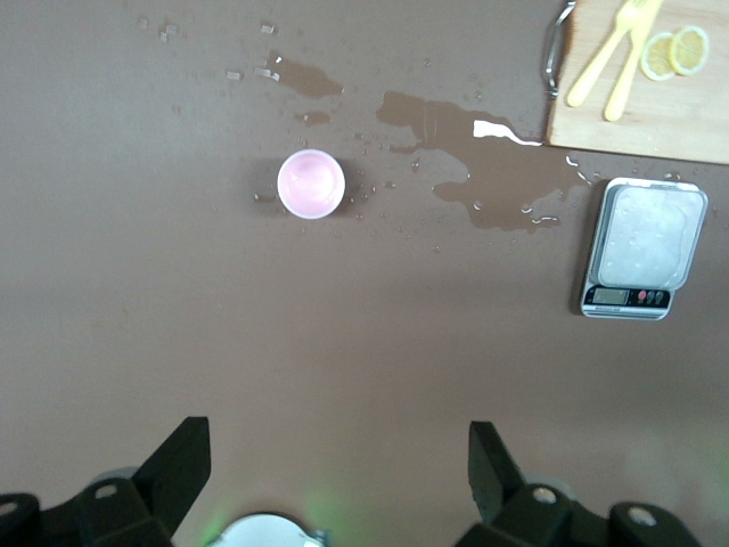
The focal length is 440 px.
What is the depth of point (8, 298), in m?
0.58
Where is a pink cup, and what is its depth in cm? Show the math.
Location: (310, 177)
Edge pixels: (311, 149), (311, 218)
Span in the image = 218 - 149 = 69 px
Actual span ≈ 7.7 cm
Depth = focal length * actual span / span in the image = 440 * 7.7 / 69 = 49.1 cm
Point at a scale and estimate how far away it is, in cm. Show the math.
Location: (649, 222)
Edge pixels: (628, 318), (659, 182)
Span in the image = sqrt((659 - 628)^2 + (318 - 182)^2) = 139 px
Actual span ≈ 20.2 cm
Depth = focal length * actual span / span in the image = 440 * 20.2 / 139 = 63.9 cm
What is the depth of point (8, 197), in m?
0.55
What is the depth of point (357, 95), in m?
0.56
